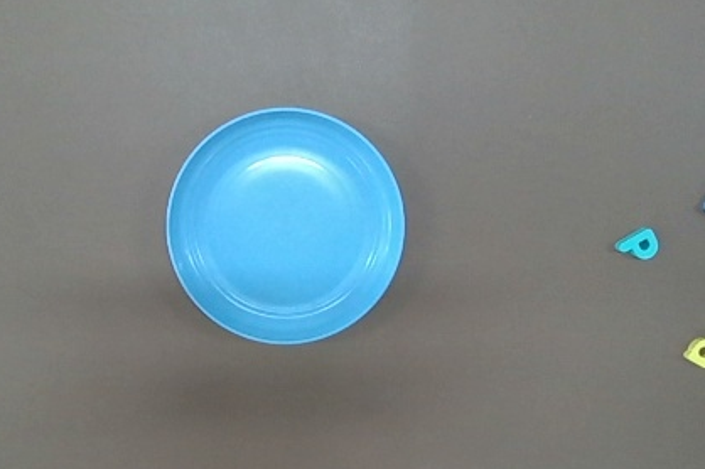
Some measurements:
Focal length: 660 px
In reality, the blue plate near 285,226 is 0.20 metres wide.
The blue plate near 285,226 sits 0.56 metres from the camera.
